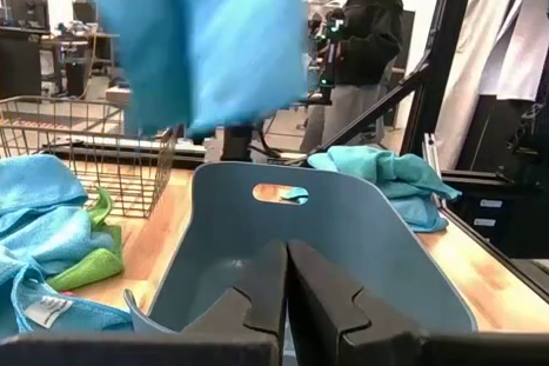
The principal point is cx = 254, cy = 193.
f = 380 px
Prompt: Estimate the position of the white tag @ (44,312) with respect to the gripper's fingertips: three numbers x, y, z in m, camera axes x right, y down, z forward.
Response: (-0.162, 0.068, 0.165)

